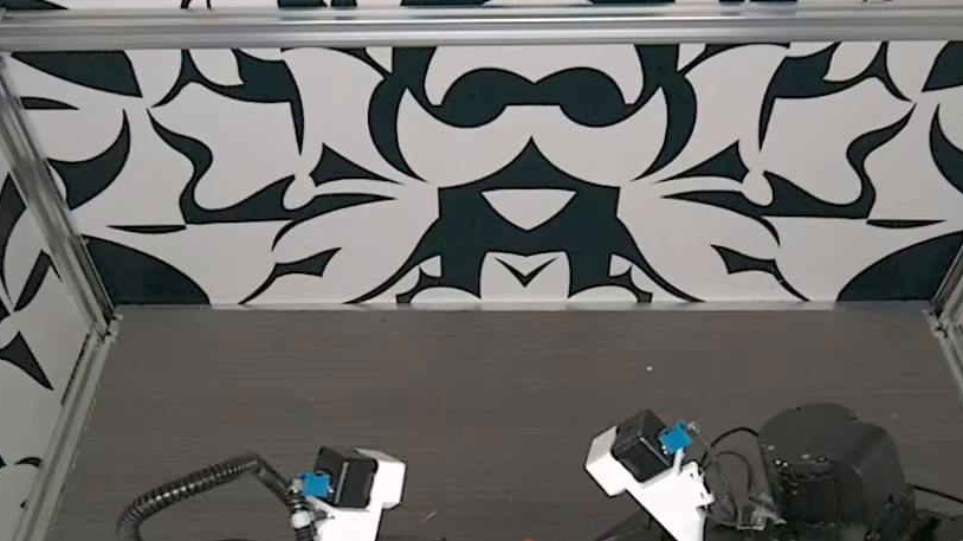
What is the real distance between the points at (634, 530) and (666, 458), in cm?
7.7
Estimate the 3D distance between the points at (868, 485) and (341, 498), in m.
0.290
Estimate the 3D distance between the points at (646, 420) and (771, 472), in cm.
7.8
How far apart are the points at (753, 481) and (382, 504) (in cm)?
22.6
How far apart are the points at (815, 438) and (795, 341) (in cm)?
82.2
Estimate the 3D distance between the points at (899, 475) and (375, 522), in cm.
30.0
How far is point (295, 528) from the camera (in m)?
0.507
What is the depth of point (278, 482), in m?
0.514
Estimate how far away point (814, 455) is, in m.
0.486
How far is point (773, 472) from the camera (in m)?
0.510
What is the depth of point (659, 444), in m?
0.535
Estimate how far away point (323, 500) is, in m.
0.530
